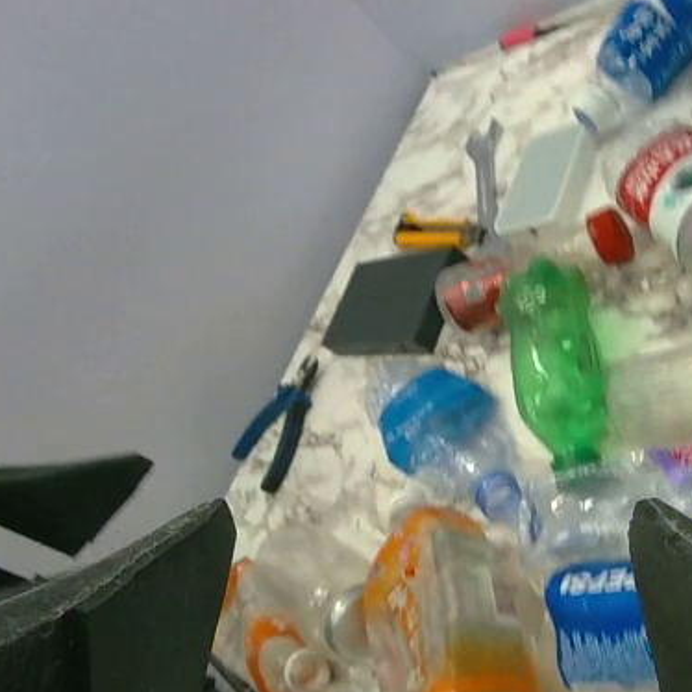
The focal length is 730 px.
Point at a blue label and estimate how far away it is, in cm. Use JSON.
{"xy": [593, 604], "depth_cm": 36.7}
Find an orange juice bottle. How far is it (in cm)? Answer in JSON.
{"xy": [454, 659], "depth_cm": 37.2}
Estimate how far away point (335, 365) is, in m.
0.766
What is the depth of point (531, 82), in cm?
73.4
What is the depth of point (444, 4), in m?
0.832
